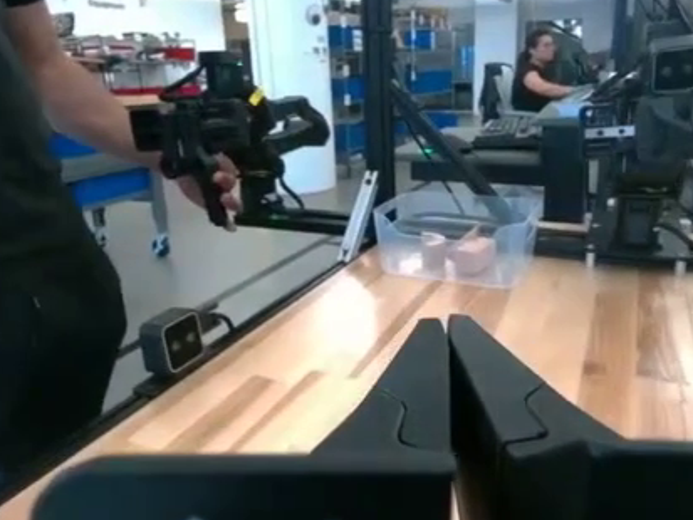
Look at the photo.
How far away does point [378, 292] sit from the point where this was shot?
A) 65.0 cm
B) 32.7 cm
A
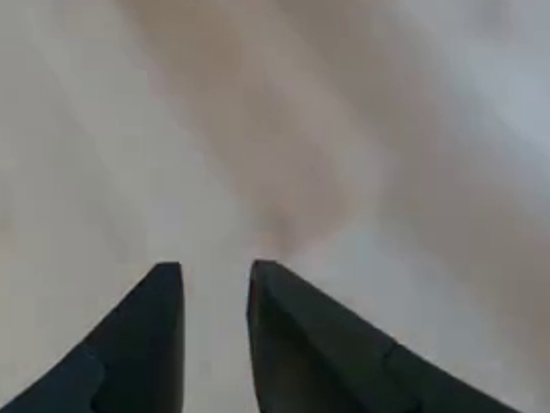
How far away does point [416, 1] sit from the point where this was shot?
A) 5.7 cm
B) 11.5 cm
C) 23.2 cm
C
